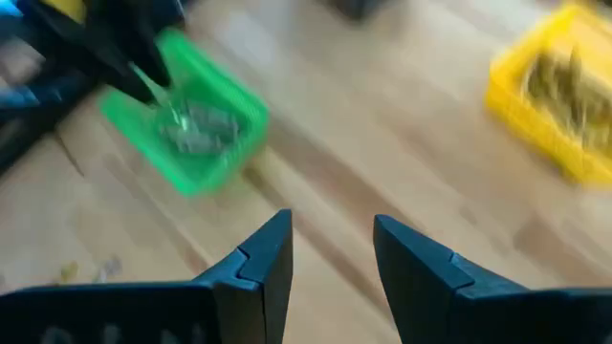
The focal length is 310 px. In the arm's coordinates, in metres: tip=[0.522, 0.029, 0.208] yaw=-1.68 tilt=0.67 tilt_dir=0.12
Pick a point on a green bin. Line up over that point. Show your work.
Green bin: pixel (187, 118)
Going straight down, the gripper lands at: (360, 251)
Offset right in the image ≈ -0.195 m
Offset up in the image ≈ 0.151 m
Image right, in the arm's axes = (cos(yaw), sin(yaw)) = (cos(-1.68), sin(-1.68)) = (-0.109, -0.994)
Image up, in the arm's axes = (-sin(yaw), cos(yaw)) = (0.994, -0.109)
Move = offset right × image right + offset up × image up = -0.195 × (-0.109, -0.994) + 0.151 × (0.994, -0.109) = (0.171, 0.177) m
Target = tip + move = (0.522, 0.029) + (0.171, 0.177) = (0.693, 0.206) m
Distance to move = √(0.171² + 0.177²) = 0.246 m
Lined up before the move (within 0.02 m)? 0.246 ≥ 0.02, so no
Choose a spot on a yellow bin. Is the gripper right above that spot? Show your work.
Yellow bin: pixel (554, 105)
Going straight down, the gripper lands at: (360, 251)
Offset right in the image ≈ 0.198 m
Offset up in the image ≈ 0.140 m
Image right, in the arm's axes = (cos(yaw), sin(yaw)) = (cos(-1.68), sin(-1.68)) = (-0.109, -0.994)
Image up, in the arm's axes = (-sin(yaw), cos(yaw)) = (0.994, -0.109)
Move = offset right × image right + offset up × image up = 0.198 × (-0.109, -0.994) + 0.140 × (0.994, -0.109) = (0.118, -0.212) m
Target = tip + move = (0.522, 0.029) + (0.118, -0.212) = (0.640, -0.183) m
Distance to move = √(0.118² + (-0.212)²) = 0.243 m
Lined up (within 0.02 m)? 0.243 ≥ 0.02, so no
